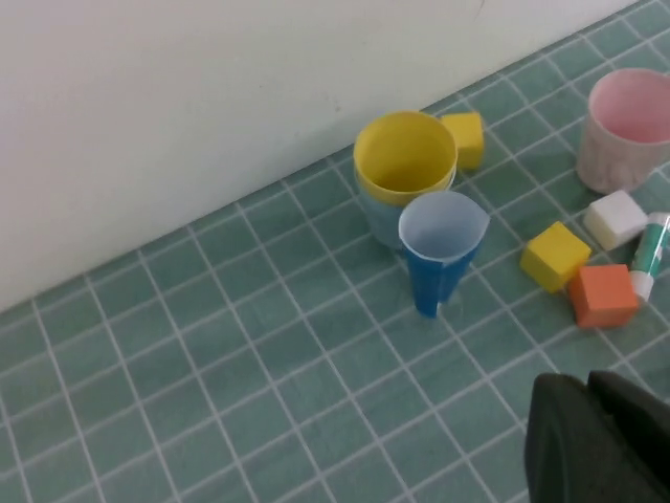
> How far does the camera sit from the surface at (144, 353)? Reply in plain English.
Measured from the camera, the surface at (144, 353) is 56.6 cm away.
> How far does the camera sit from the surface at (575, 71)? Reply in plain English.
Measured from the camera, the surface at (575, 71) is 70.3 cm away.
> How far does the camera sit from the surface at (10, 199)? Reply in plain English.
Measured from the camera, the surface at (10, 199) is 48.0 cm away.
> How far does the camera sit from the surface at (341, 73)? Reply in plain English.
Measured from the camera, the surface at (341, 73) is 55.1 cm away.
